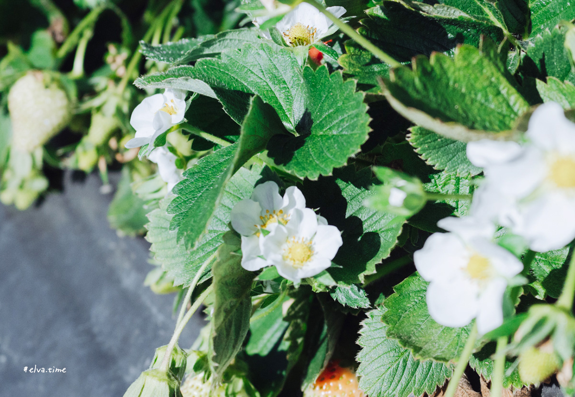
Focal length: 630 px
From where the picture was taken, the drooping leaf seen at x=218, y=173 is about 21.9 centimeters away.
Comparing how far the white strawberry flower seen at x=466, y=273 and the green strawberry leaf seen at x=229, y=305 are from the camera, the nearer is the white strawberry flower.
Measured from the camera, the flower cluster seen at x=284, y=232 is 21.1 centimeters away.
